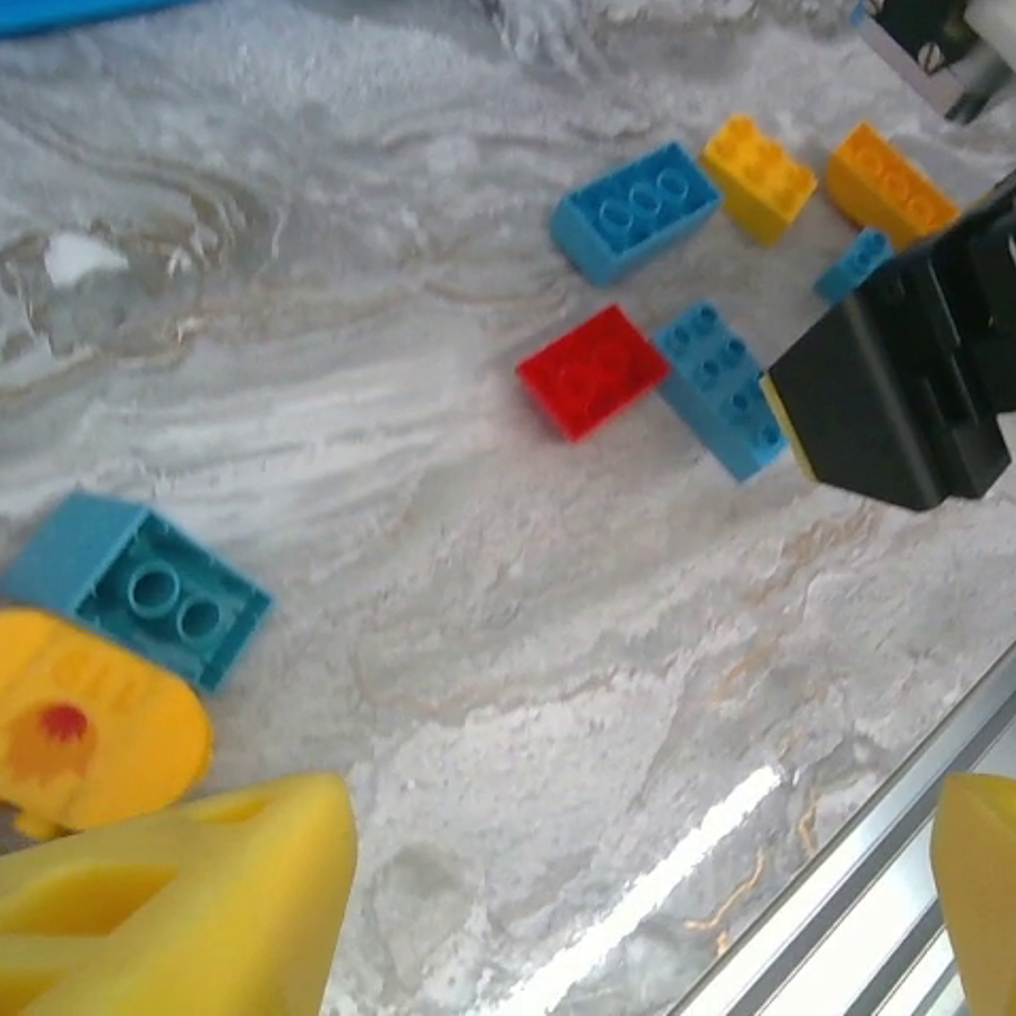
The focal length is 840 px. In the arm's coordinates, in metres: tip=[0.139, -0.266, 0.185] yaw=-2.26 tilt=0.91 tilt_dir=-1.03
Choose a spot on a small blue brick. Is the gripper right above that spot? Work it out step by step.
Small blue brick: pixel (613, 224)
Where the gripper would land: (412, 839)
Offset right in the picture ≈ 0.047 m
Offset up in the picture ≈ 0.211 m
Picture right, in the arm's axes = (cos(yaw), sin(yaw)) = (cos(-2.26), sin(-2.26)) = (-0.636, -0.772)
Picture up, in the arm's axes = (-sin(yaw), cos(yaw)) = (0.772, -0.636)
Move = offset right × picture right + offset up × picture up = 0.047 × (-0.636, -0.772) + 0.211 × (0.772, -0.636) = (0.133, -0.170) m
Goal = tip + move = (0.139, -0.266) + (0.133, -0.170) = (0.272, -0.436) m
Length of the move = √(0.133² + (-0.170)²) = 0.216 m
Lined up (within 0.02 m)? 0.216 ≥ 0.02, so no
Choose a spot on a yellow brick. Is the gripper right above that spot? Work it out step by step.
Yellow brick: pixel (764, 185)
Where the gripper would land: (412, 839)
Offset right in the picture ≈ 0.115 m
Offset up in the picture ≈ 0.255 m
Picture right, in the arm's axes = (cos(yaw), sin(yaw)) = (cos(-2.26), sin(-2.26)) = (-0.636, -0.772)
Picture up, in the arm's axes = (-sin(yaw), cos(yaw)) = (0.772, -0.636)
Move = offset right × picture right + offset up × picture up = 0.115 × (-0.636, -0.772) + 0.255 × (0.772, -0.636) = (0.124, -0.251) m
Goal = tip + move = (0.139, -0.266) + (0.124, -0.251) = (0.263, -0.517) m
Length of the move = √(0.124² + (-0.251)²) = 0.280 m
Lined up (within 0.02 m)? 0.280 ≥ 0.02, so no
